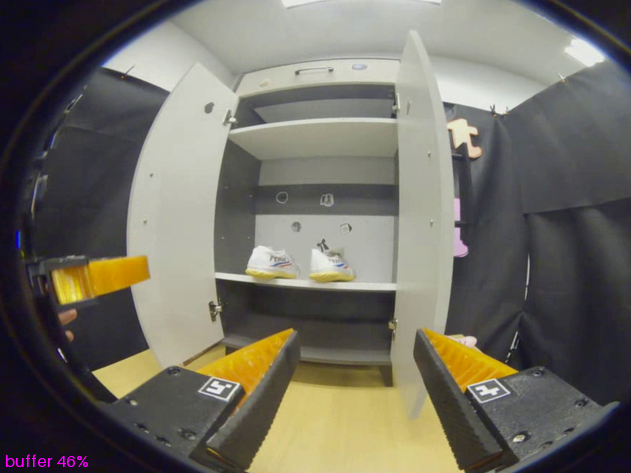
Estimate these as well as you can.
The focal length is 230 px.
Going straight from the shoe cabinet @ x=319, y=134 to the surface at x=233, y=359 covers 631 millimeters.
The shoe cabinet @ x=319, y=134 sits 586 millimeters from the camera.
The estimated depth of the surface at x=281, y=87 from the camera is 525 millimeters.
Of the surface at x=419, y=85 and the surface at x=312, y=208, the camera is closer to the surface at x=419, y=85.
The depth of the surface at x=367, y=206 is 738 millimeters.
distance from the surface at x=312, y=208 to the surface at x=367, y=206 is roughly 189 millimeters
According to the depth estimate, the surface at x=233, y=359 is 102 millimeters from the camera.
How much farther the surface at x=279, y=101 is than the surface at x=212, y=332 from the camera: 125 millimeters.
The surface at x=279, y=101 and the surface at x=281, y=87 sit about 90 millimeters from each other.
